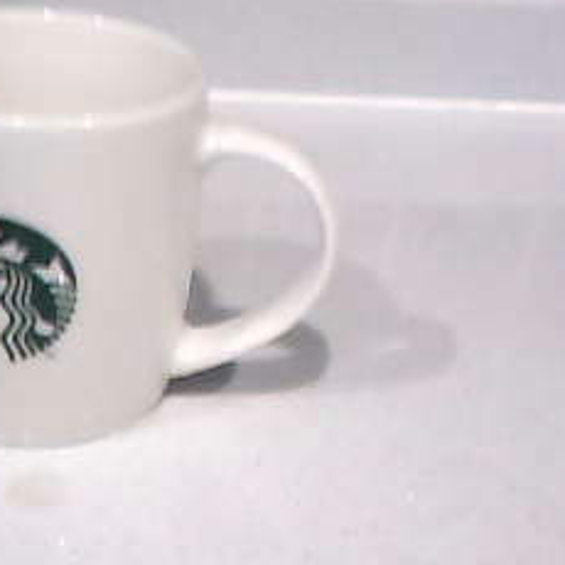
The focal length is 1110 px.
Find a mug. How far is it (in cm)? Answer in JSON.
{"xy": [35, 224], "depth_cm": 25.6}
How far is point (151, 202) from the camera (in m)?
0.265
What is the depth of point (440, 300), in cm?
37.8
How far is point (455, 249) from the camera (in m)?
0.413
